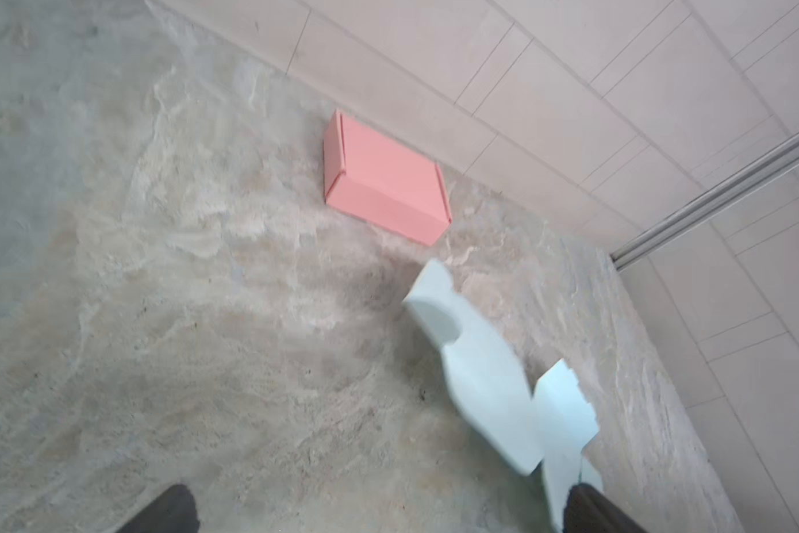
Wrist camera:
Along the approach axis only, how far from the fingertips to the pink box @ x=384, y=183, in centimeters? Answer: 37.1 cm
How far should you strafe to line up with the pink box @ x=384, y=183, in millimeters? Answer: 10 mm right
